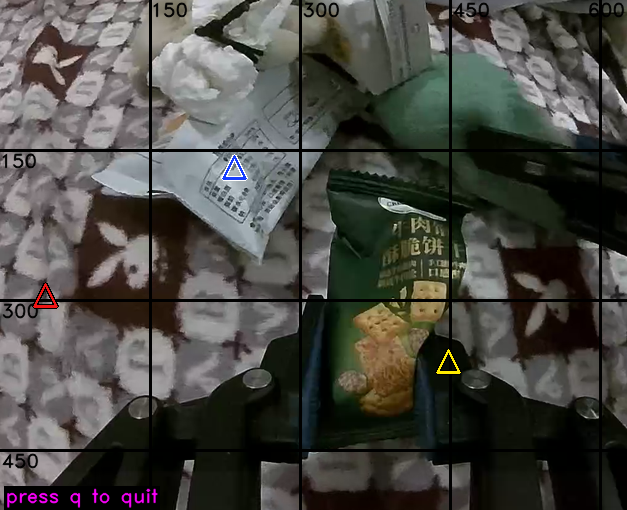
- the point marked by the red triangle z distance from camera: 5 in.
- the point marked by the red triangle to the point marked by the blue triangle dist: 4 in.
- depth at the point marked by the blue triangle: 5 in.
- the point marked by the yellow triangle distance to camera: 3 in.
